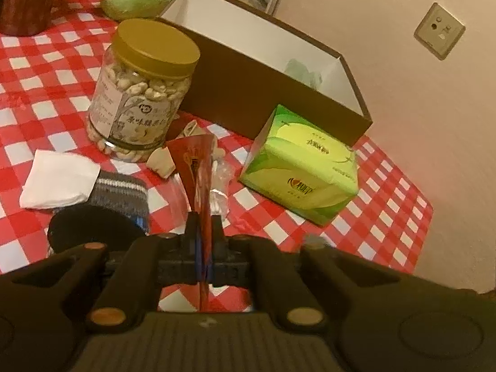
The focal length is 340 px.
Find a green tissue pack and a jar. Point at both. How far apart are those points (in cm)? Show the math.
Green tissue pack: at (304, 170), depth ≈ 38.0 cm
Jar: at (149, 60), depth ≈ 30.7 cm
Gap across the image ≈ 20.1 cm
Depth gap = 38.0 - 30.7 = 7.3 cm
Total distance = √(gap across the image² + depth gap²) = √(20.1² + 7.3²) = 21.4 cm
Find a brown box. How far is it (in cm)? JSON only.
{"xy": [259, 38], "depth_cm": 64.4}
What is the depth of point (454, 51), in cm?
52.2
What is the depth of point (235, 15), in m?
0.626
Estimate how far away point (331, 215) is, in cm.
40.4
